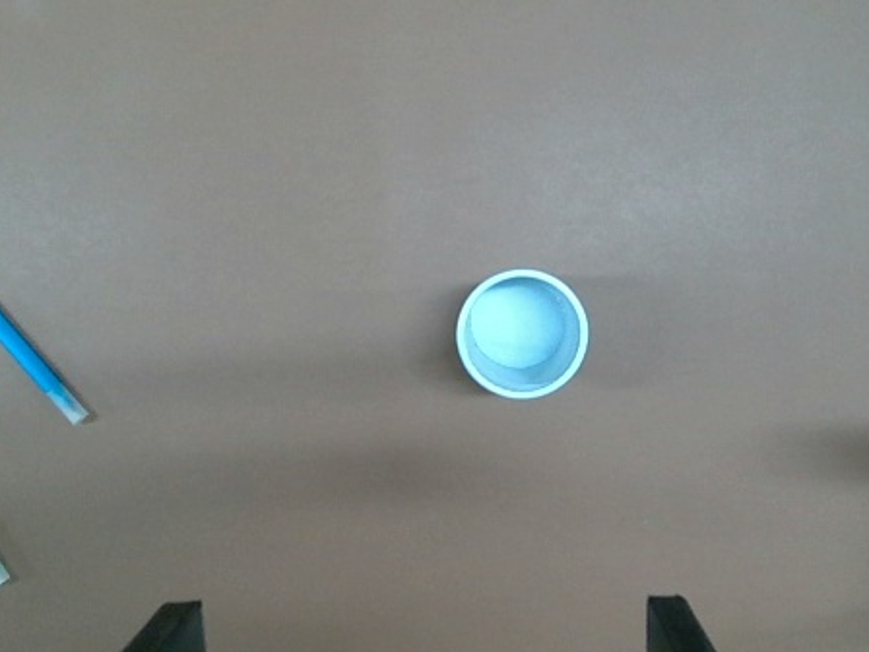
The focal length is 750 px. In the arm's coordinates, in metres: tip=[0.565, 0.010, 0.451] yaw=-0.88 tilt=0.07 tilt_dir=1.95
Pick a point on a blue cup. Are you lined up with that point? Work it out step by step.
Blue cup: at (520, 336)
Going straight down, the gripper lands at: (493, 375)
Error right in the picture ≈ 0.019 m
Error up in the picture ≈ 0.020 m
Picture right, in the arm's axes = (cos(yaw), sin(yaw)) = (cos(-0.88), sin(-0.88)) = (0.637, -0.771)
Picture up, in the arm's axes = (-sin(yaw), cos(yaw)) = (0.771, 0.637)
Move = error right × picture right + error up × picture up = 0.019 × (0.637, -0.771) + 0.020 × (0.771, 0.637) = (0.028, -0.002) m
Target = tip + move = (0.565, 0.010) + (0.028, -0.002) = (0.593, 0.008) m
Distance to move = √(0.028² + (-0.002)²) = 0.028 m
Lined up (within 0.02 m)? 0.028 ≥ 0.02, so no
